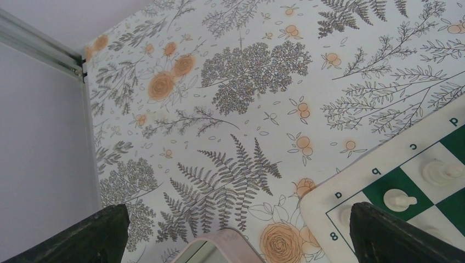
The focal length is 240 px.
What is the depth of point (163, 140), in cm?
29.2
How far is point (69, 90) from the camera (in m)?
0.408
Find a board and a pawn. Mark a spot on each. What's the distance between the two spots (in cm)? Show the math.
Board: pixel (388, 170), depth ≈ 20.2 cm
Pawn: pixel (441, 172), depth ≈ 18.8 cm
Difference in the image plane ≈ 3.4 cm
Depth difference = 20.2 - 18.8 = 1.4 cm
Distance = sqrt(difference in the image plane^2 + depth difference^2) = sqrt(3.4^2 + 1.4^2) = 3.7 cm
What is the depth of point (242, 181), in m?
0.245
